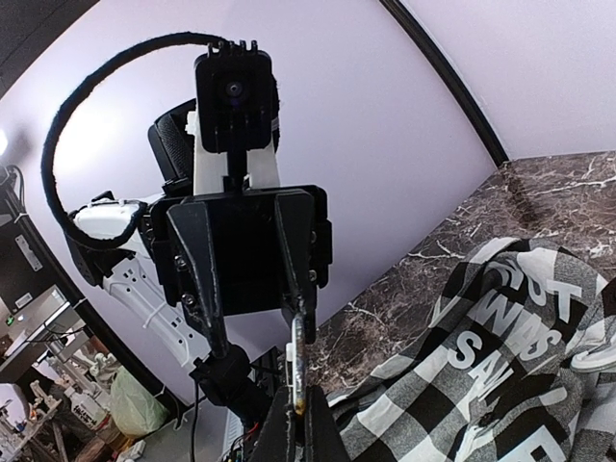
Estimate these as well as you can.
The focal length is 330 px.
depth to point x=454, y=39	60.0 cm
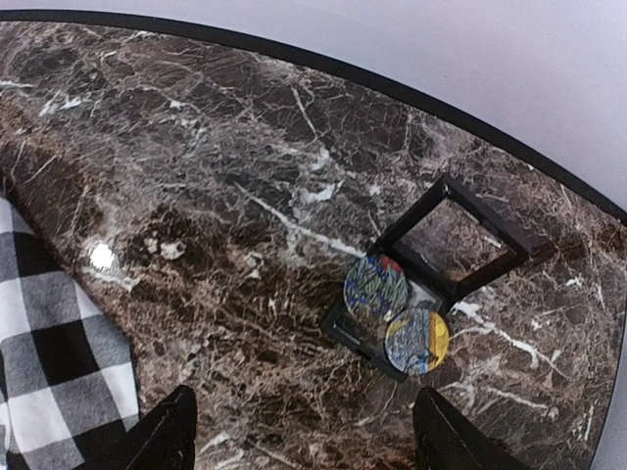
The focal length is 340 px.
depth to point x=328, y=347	20.7 cm
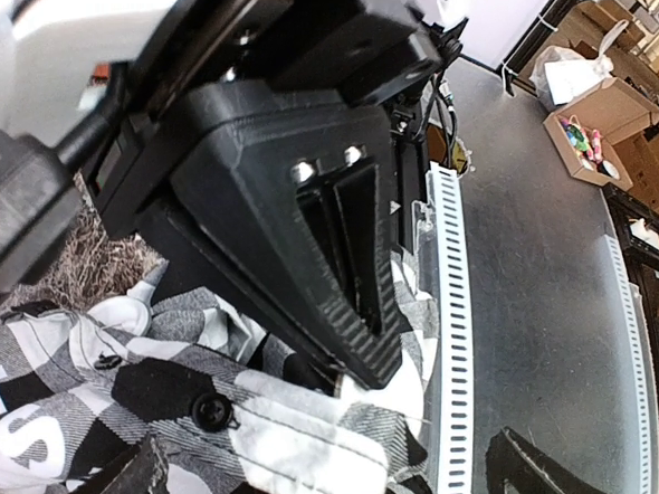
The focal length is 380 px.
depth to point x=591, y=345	41.4 cm
